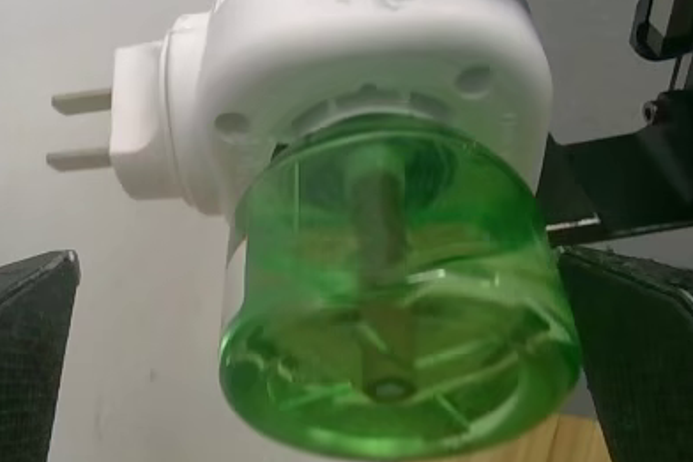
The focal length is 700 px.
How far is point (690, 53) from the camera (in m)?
0.127
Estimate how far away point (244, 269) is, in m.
0.090
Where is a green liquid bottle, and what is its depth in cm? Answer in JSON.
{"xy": [396, 303], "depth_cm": 8.2}
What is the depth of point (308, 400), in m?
0.092
